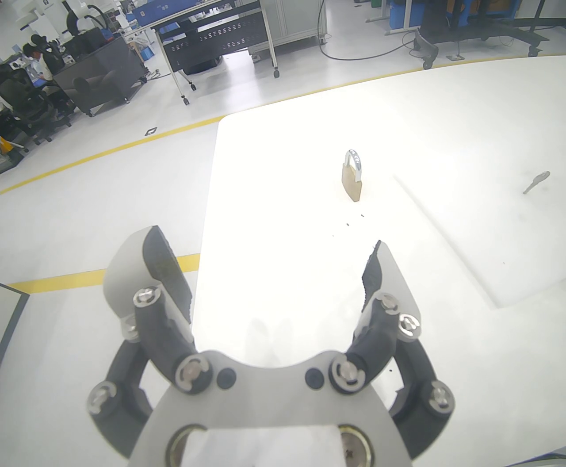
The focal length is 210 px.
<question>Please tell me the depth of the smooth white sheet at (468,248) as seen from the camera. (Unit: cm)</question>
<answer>22 cm</answer>
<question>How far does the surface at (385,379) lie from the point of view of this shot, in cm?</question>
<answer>16 cm</answer>
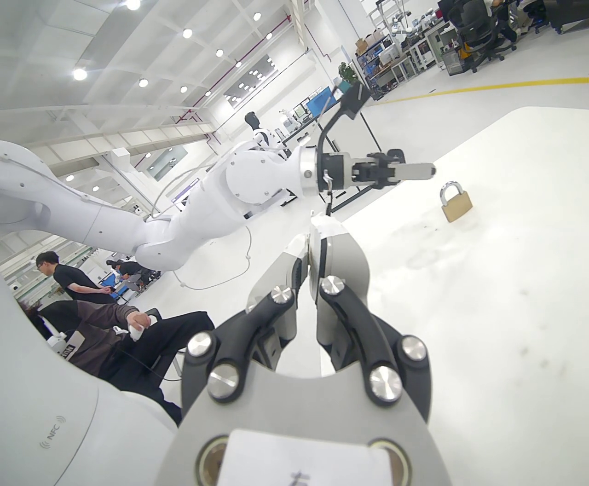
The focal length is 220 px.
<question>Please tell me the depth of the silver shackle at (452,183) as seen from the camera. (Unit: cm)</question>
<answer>34 cm</answer>
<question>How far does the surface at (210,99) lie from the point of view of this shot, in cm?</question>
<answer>617 cm</answer>
